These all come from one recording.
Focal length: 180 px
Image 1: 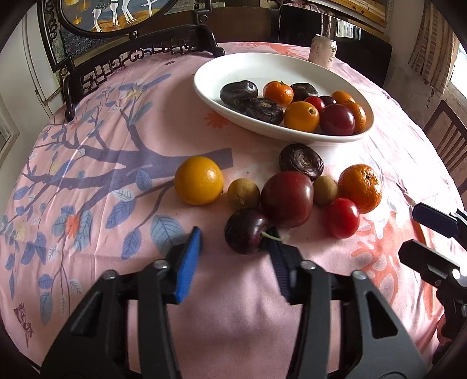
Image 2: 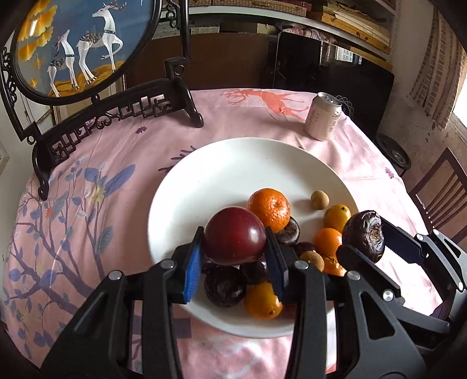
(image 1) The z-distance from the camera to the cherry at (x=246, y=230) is 10.7cm.
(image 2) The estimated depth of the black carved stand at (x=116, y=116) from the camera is 29.0cm.
